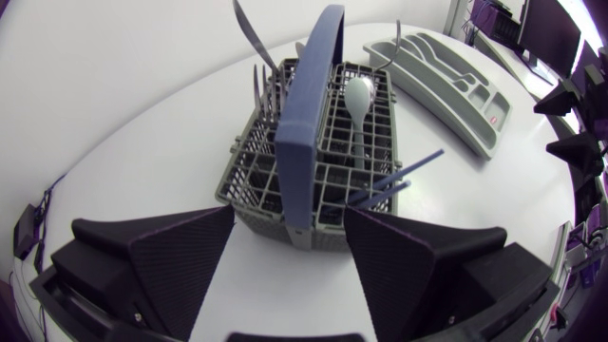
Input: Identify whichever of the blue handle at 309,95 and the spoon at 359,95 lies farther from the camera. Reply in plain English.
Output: The spoon is deeper.
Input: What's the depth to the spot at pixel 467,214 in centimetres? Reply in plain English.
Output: 24.8 centimetres or so.
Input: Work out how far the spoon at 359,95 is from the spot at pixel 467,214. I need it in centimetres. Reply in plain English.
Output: 26.5 centimetres or so.
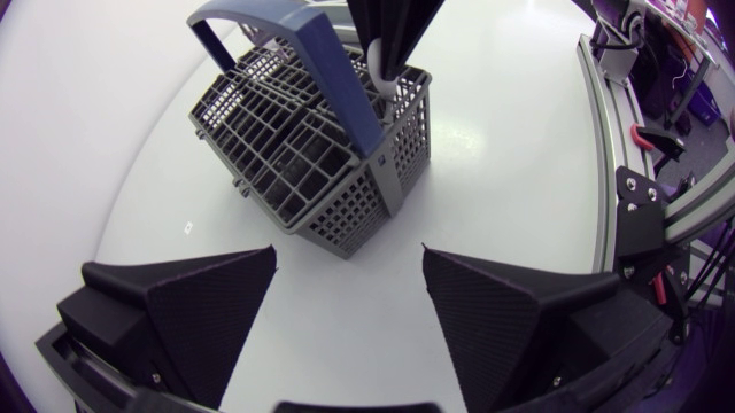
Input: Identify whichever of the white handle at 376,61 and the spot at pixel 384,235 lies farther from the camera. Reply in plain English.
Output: The spot at pixel 384,235 is deeper.
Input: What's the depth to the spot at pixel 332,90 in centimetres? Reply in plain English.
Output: 11.2 centimetres or so.
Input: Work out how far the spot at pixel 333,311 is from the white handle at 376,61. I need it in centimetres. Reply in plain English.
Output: 22.0 centimetres or so.
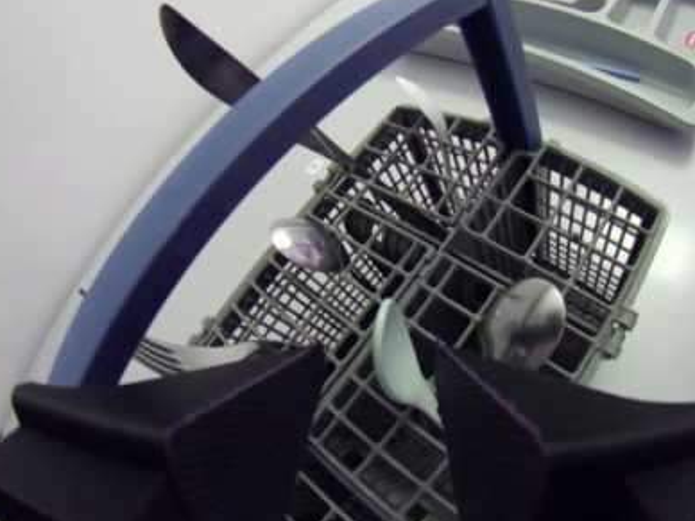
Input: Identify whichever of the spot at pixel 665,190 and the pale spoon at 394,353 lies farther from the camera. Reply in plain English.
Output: The spot at pixel 665,190 is deeper.
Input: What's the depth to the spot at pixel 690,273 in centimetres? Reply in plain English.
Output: 20.0 centimetres or so.
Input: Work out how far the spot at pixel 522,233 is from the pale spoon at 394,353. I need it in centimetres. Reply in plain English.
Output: 8.3 centimetres or so.
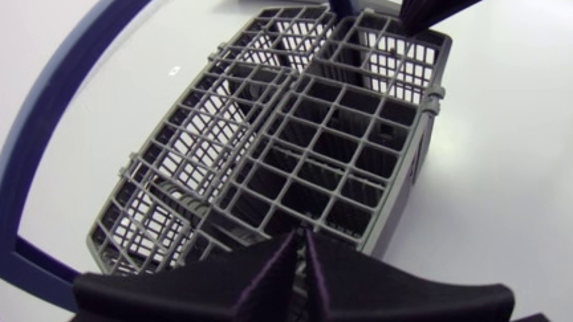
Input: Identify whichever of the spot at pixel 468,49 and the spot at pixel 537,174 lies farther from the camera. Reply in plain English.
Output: The spot at pixel 468,49 is deeper.
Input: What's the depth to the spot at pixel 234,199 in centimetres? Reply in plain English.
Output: 13.9 centimetres or so.
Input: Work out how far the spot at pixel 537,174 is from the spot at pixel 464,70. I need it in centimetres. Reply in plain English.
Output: 14.1 centimetres or so.
